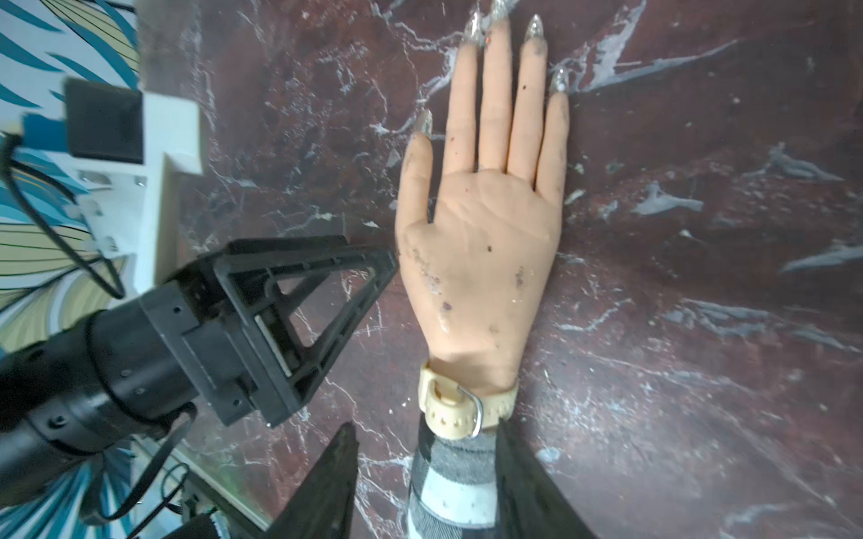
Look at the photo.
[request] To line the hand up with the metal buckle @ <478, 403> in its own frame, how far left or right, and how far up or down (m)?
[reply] 0.025 metres right, 0.035 metres down.
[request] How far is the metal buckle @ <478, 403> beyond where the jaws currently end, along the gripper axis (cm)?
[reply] ~4.2 centimetres.
